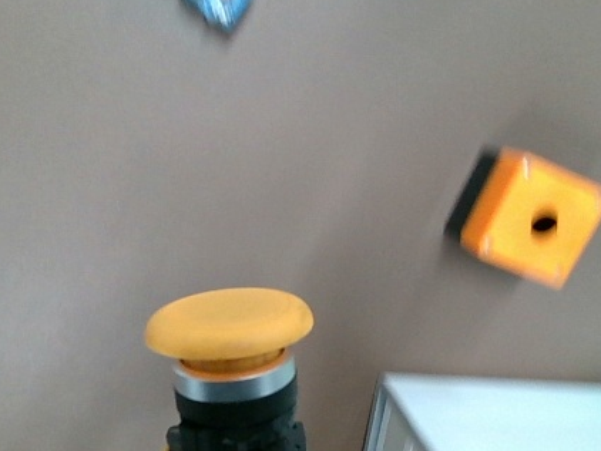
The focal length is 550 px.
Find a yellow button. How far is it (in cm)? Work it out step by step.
Location: (241, 323)
Endpoints: (147, 327), (311, 327)
Span in pixels = 311 - 147 = 164 px
Physical span ~ 4.1 cm
Distance = focal length * physical span / span in pixels = 550 * 4.1 / 164 = 13.8 cm
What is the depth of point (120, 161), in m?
0.401
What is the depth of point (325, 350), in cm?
48.3
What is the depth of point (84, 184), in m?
0.403
